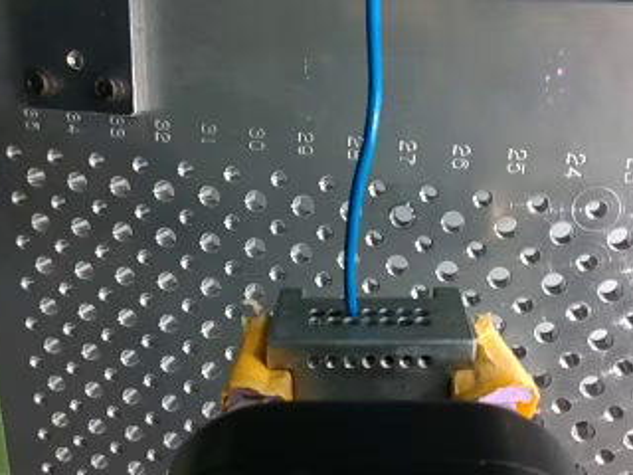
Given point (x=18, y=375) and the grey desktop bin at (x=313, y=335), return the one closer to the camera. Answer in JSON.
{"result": null}
